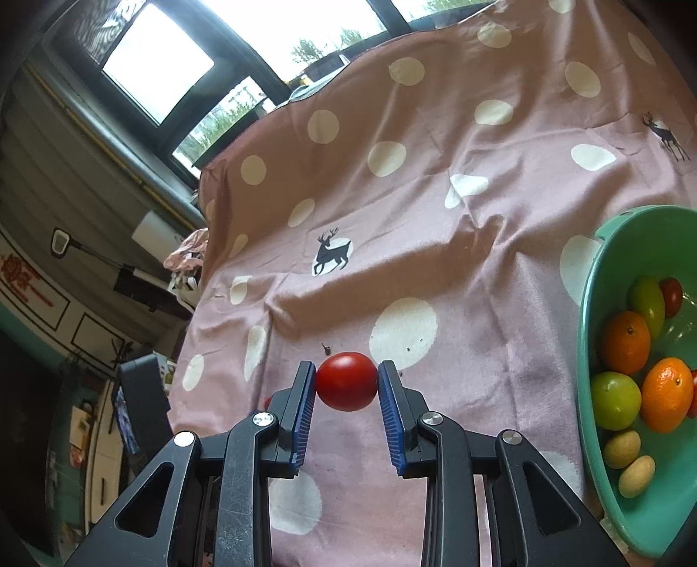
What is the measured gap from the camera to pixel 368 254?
31.3 cm

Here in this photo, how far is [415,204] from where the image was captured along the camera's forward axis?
319mm

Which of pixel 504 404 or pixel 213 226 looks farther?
pixel 213 226

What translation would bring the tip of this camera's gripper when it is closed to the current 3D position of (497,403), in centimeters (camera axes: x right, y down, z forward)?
(9.8, 3.2, 1.9)

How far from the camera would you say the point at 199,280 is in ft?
2.158

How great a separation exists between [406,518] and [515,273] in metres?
0.194

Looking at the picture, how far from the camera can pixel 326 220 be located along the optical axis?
419 millimetres

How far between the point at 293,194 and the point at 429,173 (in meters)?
0.291

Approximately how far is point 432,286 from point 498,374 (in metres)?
0.104

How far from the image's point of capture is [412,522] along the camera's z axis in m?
0.135

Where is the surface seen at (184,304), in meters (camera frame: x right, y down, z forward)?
(-0.470, 0.015, 0.673)

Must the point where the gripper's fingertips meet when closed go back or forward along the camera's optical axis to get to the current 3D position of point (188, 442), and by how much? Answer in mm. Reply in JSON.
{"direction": "back", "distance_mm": 70}

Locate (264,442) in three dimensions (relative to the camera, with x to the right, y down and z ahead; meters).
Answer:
(-0.025, 0.043, 0.070)

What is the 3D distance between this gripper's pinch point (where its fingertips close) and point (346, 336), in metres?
0.142

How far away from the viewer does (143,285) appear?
1060mm

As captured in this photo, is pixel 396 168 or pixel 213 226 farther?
pixel 213 226

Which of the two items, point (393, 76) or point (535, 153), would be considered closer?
point (535, 153)

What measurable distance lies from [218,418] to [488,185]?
0.435 m

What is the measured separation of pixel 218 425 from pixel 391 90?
1.939ft

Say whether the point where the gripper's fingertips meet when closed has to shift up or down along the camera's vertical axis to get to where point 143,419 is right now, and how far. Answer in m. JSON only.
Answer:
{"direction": "down", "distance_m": 0.029}

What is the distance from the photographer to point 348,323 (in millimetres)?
279

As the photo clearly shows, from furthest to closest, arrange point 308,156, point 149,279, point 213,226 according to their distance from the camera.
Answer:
point 149,279 > point 213,226 > point 308,156

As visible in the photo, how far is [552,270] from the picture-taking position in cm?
16.3

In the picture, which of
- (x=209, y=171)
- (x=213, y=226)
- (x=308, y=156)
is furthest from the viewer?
(x=213, y=226)

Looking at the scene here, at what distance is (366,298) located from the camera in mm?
270

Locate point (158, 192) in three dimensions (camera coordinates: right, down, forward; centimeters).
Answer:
(-82.2, -46.3, 88.6)

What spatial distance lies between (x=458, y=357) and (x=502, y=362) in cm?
3.7
